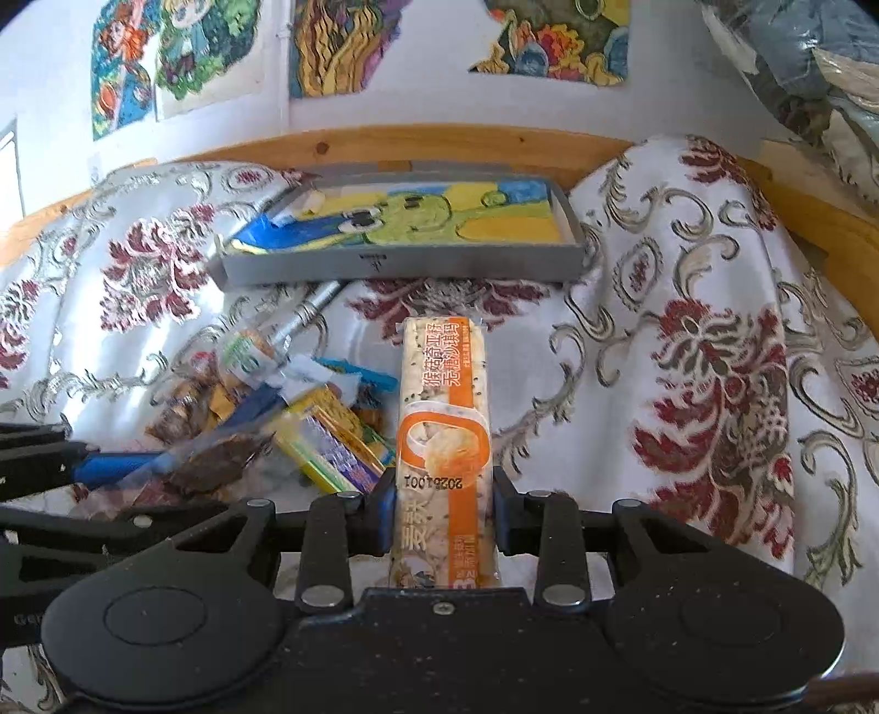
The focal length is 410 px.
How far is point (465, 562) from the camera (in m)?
0.108
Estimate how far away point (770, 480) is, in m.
0.140
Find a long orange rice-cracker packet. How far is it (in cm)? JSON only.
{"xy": [444, 534], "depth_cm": 11.2}
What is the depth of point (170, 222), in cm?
39.0
